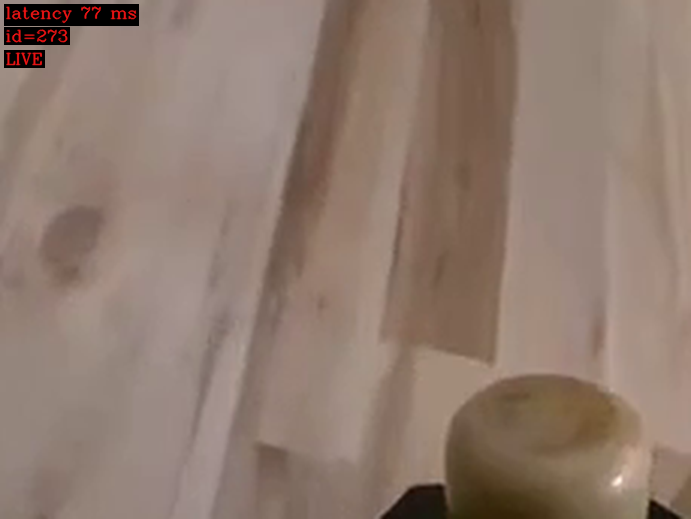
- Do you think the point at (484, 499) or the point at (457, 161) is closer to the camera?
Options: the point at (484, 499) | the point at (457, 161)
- the point at (484, 499)
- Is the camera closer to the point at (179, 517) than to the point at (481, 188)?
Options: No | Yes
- Yes
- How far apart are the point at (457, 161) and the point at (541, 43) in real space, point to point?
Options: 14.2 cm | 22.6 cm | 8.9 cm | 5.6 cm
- 8.9 cm
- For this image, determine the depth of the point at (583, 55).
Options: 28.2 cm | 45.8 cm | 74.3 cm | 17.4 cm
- 45.8 cm
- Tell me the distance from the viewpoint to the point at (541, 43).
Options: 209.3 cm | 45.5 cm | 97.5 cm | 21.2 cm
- 45.5 cm
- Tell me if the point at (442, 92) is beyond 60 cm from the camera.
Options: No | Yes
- No
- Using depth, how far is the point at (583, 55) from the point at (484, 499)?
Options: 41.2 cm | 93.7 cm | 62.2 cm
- 41.2 cm
